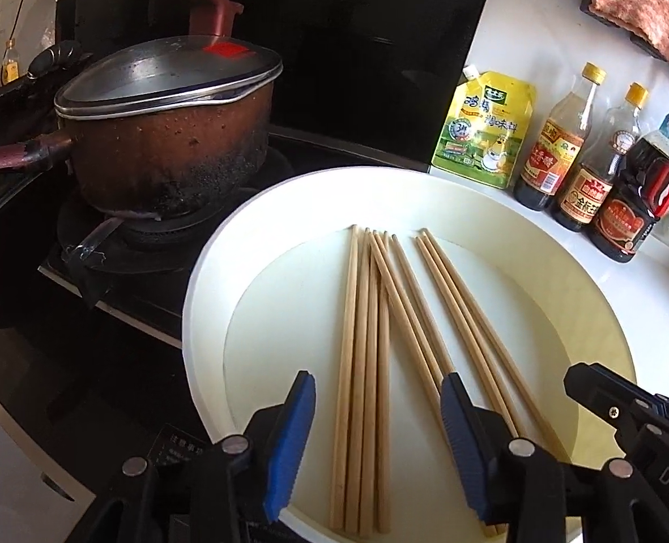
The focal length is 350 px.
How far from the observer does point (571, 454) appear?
172 millimetres

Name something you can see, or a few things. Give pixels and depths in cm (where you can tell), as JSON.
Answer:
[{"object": "large white basin", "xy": [209, 276], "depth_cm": 18.5}, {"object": "brown lidded pot", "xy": [164, 135], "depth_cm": 19.0}, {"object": "yellow seasoning pouch", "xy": [484, 135], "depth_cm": 45.7}, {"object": "cloth", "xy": [651, 21]}]

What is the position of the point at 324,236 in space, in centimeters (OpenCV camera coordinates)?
(-0.8, -2.9, 29.3)

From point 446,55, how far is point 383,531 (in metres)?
0.479

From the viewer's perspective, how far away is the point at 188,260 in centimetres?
25.1

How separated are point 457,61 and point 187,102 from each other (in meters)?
0.343

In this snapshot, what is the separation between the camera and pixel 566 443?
178 mm

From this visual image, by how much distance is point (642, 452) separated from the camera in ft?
0.236

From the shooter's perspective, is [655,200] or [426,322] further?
[655,200]

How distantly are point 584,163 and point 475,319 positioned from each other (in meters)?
0.354

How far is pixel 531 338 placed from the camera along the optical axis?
245 mm

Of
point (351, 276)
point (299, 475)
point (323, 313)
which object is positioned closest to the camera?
point (299, 475)

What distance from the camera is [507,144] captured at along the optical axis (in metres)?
0.452

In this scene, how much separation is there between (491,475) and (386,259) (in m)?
0.223

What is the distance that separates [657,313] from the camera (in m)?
0.341

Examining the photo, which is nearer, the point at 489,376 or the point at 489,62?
the point at 489,376

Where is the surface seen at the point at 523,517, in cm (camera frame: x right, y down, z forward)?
(3.4, 4.6, 4.6)

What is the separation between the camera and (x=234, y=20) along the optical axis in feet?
0.839
